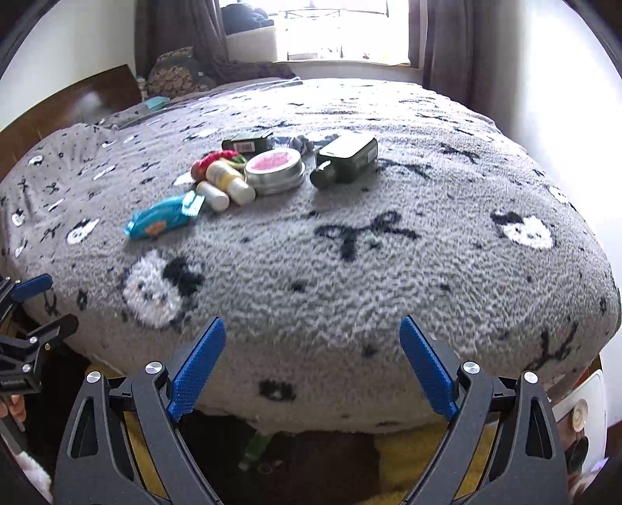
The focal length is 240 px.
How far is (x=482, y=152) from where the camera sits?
0.329 m

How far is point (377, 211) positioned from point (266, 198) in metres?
0.113

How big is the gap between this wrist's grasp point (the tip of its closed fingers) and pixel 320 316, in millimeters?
23

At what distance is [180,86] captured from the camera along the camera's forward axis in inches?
47.64

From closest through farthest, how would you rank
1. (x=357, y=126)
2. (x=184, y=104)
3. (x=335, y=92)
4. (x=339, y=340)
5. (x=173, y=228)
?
(x=339, y=340), (x=173, y=228), (x=357, y=126), (x=335, y=92), (x=184, y=104)

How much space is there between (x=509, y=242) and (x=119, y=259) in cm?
39.7

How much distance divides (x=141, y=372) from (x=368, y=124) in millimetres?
473

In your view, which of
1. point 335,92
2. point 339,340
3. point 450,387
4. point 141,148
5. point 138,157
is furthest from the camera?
point 335,92

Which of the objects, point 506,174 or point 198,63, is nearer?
point 506,174

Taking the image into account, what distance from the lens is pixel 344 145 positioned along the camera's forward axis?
9.87 inches

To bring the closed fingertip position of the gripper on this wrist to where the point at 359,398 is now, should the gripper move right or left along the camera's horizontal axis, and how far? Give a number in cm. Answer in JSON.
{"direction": "right", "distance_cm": 3.3}

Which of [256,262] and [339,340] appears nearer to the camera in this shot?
[339,340]

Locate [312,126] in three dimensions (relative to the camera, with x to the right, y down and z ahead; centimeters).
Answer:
(0.4, -24.0, 40.0)

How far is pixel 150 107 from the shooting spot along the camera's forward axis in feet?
3.255

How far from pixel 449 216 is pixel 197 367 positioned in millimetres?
235

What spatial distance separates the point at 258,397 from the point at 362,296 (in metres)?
0.110

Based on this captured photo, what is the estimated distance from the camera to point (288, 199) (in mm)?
236

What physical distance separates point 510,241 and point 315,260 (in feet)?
0.631

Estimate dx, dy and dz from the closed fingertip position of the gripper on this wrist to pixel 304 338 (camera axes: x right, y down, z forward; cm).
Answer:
(-0.5, 1.7, 1.8)

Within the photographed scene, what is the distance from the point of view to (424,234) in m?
0.186

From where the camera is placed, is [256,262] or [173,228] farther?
[173,228]

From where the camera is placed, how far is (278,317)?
15.5 cm

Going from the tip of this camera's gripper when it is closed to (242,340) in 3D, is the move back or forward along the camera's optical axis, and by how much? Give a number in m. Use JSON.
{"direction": "forward", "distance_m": 0.022}

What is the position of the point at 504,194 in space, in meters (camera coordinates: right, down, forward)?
(0.253, -0.079, 0.228)

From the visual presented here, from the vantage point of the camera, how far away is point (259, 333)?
0.497ft

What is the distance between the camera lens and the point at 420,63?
1136 mm

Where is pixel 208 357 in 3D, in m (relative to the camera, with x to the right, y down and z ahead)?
(-0.044, 0.044, 0.090)
